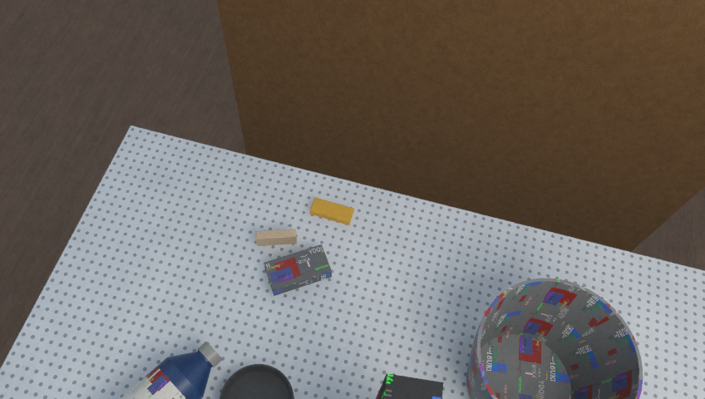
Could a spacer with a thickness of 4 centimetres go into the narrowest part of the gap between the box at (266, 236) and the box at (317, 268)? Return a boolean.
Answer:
false
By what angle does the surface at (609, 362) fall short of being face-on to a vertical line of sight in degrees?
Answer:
83
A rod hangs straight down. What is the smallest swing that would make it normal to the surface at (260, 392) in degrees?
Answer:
0
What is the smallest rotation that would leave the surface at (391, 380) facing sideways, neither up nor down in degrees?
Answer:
88
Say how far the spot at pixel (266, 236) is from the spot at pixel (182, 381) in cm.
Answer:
21
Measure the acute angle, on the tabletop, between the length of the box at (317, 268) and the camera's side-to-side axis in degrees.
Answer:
20
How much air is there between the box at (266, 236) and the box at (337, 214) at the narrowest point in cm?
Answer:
4
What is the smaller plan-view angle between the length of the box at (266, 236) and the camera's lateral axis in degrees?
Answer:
5
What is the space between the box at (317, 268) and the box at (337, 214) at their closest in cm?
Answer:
5
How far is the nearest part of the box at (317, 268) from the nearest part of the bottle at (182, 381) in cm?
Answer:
10
